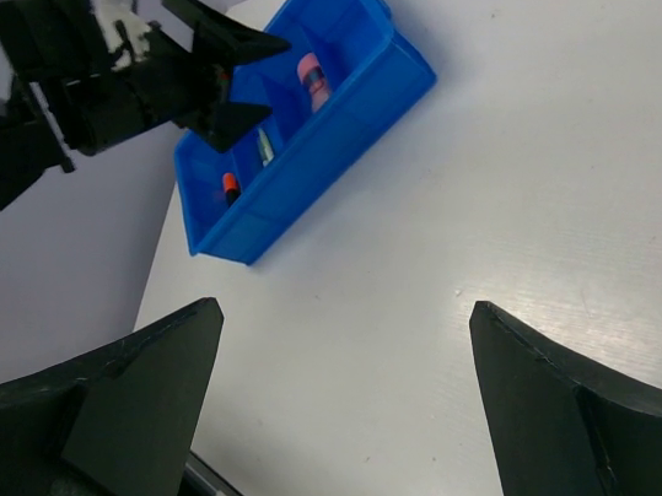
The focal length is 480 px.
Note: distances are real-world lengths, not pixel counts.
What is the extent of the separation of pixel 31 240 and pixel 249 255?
0.389 metres

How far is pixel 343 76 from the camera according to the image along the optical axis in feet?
1.885

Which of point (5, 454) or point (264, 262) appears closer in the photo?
point (5, 454)

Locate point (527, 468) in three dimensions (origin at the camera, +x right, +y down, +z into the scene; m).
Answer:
(0.040, 0.045, 0.095)

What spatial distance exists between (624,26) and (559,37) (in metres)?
0.052

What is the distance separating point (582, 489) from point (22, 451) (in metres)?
0.080

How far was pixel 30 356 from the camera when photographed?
786 millimetres

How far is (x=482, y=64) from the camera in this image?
452 millimetres

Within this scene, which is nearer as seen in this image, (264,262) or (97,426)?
(97,426)

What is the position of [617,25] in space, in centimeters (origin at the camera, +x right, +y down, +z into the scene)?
(22.7, -17.8, 36.6)

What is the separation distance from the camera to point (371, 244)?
1.638ft

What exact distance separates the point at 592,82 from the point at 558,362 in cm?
35.9

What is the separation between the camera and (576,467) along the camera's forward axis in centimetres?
7.2

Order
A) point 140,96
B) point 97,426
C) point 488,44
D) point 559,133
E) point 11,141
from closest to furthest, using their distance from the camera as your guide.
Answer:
point 97,426, point 11,141, point 559,133, point 140,96, point 488,44

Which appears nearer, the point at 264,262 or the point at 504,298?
the point at 504,298

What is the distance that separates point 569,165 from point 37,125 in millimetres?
401

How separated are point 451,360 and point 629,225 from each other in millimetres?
174

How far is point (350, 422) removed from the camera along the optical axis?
18.26 inches

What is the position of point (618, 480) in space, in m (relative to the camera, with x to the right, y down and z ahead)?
(0.038, 0.031, 0.060)

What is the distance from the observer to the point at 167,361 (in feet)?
0.371

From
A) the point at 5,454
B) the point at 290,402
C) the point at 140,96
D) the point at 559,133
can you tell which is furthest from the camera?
the point at 290,402

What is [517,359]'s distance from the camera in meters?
0.100

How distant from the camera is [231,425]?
59.4 cm
